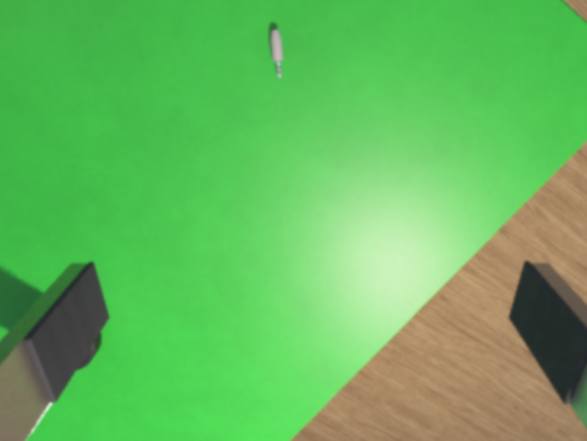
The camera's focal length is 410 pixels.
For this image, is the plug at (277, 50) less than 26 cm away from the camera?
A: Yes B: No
B

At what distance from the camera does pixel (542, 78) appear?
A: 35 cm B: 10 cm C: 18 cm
A

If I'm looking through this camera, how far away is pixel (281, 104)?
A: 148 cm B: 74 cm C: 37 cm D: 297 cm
C

